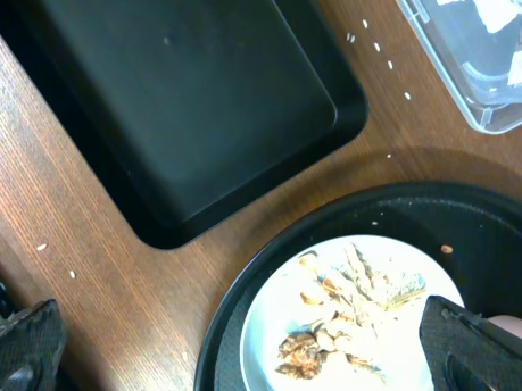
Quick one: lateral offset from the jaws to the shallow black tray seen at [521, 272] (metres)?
right by 0.239 metres
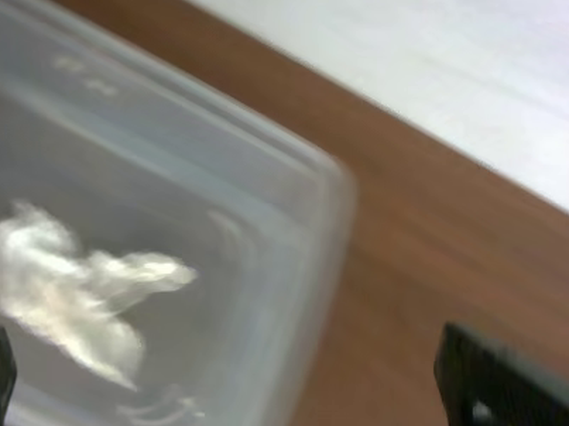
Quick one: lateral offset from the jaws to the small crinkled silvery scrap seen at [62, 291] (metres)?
left by 0.099 metres
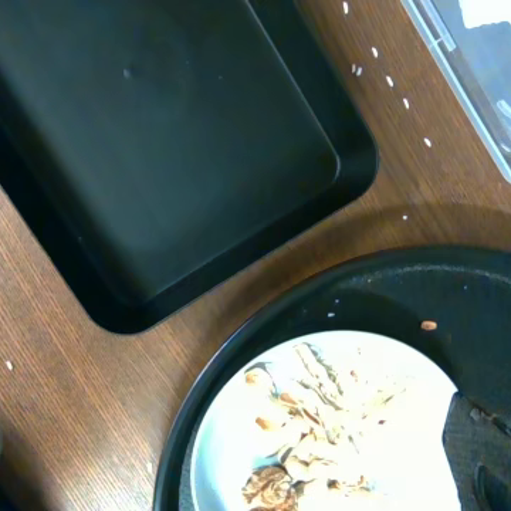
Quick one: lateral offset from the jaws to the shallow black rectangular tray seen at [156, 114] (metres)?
left by 0.042 metres
